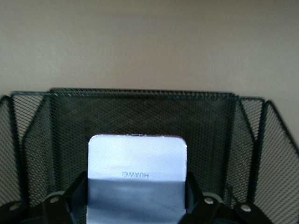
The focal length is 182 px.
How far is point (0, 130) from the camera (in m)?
0.148
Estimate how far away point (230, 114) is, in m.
0.246
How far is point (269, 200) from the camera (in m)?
0.172
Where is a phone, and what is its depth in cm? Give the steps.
Location: (137, 168)
Opposite edges: (87, 179), (185, 180)
Size in the image = sqrt((185 - 87)^2 + (180 - 179)^2) = 98 px
True size: about 7.5 cm
Depth = focal length * true size / size in the image = 182 * 7.5 / 98 = 13.9 cm
